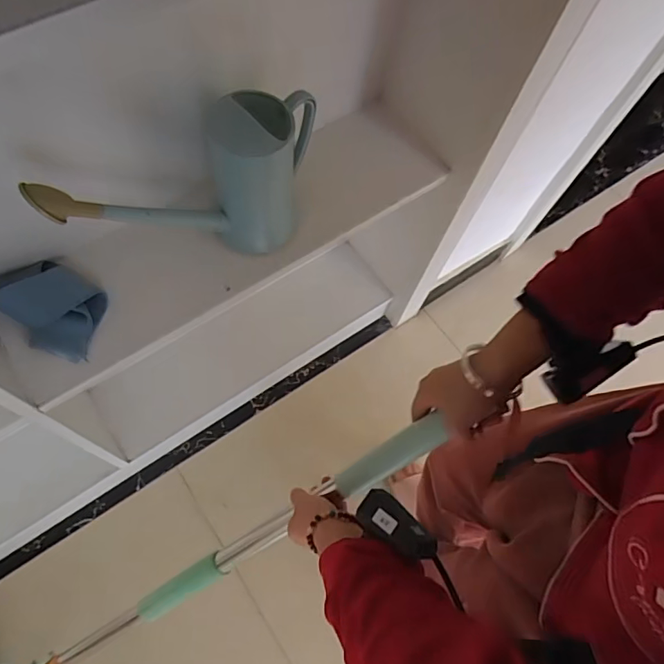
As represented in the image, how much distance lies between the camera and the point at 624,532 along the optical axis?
0.836ft

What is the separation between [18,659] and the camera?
97.0cm

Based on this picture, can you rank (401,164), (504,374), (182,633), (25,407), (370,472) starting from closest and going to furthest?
(504,374), (370,472), (25,407), (401,164), (182,633)

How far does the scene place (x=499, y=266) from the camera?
1591mm

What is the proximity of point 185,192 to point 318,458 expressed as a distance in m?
0.79

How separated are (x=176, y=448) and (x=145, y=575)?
0.30 metres

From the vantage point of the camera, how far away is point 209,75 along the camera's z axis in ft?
2.31

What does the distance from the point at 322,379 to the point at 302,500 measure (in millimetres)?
808

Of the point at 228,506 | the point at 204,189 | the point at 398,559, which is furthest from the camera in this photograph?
the point at 228,506

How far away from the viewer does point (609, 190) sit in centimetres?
172.4

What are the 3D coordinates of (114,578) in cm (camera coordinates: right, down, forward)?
(-50.0, 56.6, 110.3)

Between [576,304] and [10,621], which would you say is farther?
[10,621]

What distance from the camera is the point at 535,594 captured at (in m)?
0.43

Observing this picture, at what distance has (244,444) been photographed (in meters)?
1.29

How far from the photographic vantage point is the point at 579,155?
120.1 cm

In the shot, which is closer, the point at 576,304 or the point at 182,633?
the point at 576,304

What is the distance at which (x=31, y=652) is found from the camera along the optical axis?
38.61 inches

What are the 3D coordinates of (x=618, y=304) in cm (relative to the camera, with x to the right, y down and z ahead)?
(21.8, -2.0, 40.1)

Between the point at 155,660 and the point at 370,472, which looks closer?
the point at 370,472

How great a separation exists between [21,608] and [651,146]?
7.770ft

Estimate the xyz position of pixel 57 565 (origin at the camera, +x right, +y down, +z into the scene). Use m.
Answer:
(-0.624, 0.531, 1.083)

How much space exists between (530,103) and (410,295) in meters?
0.65

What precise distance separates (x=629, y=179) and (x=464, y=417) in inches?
65.92
